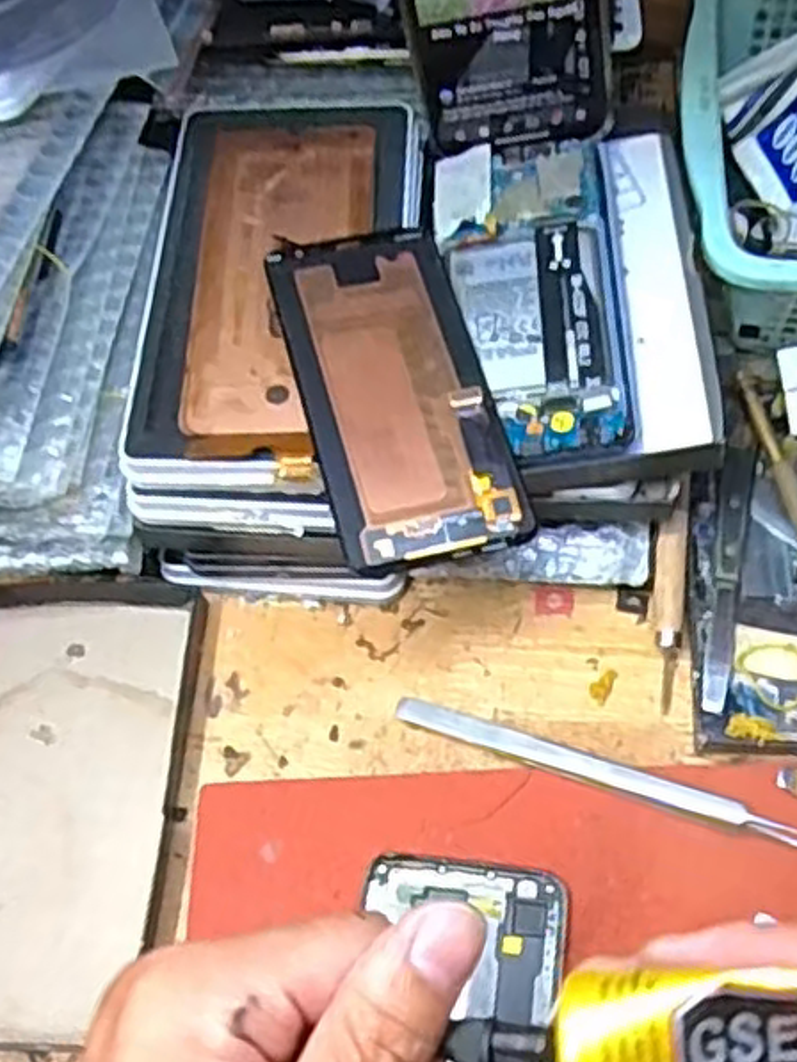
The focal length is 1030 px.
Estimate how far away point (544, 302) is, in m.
0.395
